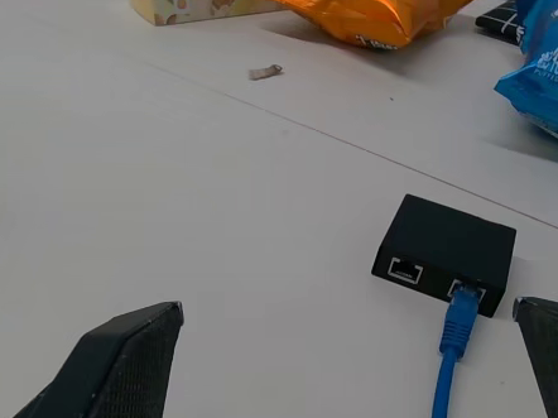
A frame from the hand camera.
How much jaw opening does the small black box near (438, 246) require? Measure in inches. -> 2.1
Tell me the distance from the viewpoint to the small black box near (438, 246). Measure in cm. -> 22.2
